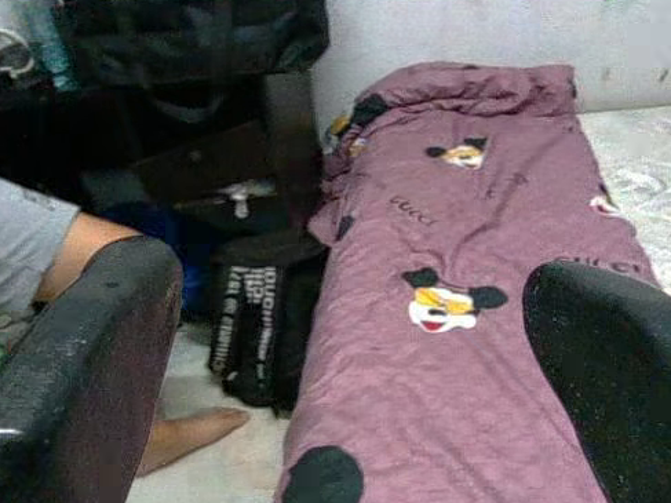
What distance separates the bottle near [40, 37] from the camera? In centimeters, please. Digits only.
110.2
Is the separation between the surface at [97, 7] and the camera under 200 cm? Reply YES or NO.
YES
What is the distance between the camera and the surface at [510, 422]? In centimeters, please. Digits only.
55.8
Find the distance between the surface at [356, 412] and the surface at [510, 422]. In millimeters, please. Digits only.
156
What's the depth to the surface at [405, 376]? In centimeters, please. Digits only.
63.3
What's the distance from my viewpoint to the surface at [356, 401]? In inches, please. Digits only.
24.1
